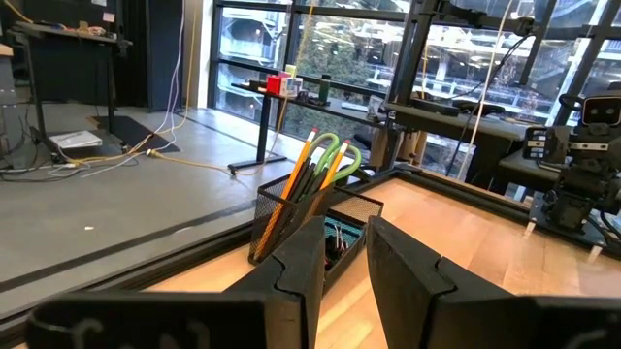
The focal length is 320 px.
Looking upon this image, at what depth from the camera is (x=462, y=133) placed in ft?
3.335

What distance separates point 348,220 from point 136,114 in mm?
4241

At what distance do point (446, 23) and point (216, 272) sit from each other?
123.7 centimetres

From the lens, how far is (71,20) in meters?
2.413

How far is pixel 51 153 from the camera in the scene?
2455mm

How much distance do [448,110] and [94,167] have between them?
2.611 metres

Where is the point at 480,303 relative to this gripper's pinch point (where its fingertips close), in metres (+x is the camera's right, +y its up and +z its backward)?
(0.013, 0.002, 0.066)

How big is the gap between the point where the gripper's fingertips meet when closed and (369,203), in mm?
407

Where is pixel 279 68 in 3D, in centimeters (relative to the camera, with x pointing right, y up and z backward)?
(-44.8, 147.6, -422.1)

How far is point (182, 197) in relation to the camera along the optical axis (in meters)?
2.284

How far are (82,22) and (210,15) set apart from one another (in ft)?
7.666

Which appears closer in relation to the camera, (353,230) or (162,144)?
(353,230)

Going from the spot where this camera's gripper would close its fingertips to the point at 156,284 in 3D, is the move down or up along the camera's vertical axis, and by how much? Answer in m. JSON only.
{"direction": "down", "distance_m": 0.092}

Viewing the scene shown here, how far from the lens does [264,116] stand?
3073 millimetres

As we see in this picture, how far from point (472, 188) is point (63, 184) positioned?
8.239 feet

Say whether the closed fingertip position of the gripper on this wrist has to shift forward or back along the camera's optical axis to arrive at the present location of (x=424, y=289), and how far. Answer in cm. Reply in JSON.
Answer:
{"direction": "back", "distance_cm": 4.9}

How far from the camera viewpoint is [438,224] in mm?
590

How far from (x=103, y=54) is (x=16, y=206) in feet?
5.066

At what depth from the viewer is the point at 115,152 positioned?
2.734 metres

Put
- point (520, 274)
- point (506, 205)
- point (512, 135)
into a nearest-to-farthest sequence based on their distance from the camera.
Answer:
1. point (520, 274)
2. point (506, 205)
3. point (512, 135)

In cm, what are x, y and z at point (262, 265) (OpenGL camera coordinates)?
(-1.1, -1.9, -7.0)

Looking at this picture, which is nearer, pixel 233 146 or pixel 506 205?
pixel 506 205

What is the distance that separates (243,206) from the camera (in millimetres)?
2337

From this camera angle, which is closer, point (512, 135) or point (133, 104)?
point (512, 135)

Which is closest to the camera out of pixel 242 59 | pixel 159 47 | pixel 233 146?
pixel 233 146

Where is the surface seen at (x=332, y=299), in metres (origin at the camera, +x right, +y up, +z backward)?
(0.021, -0.137, -0.353)

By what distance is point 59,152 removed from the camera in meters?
2.441
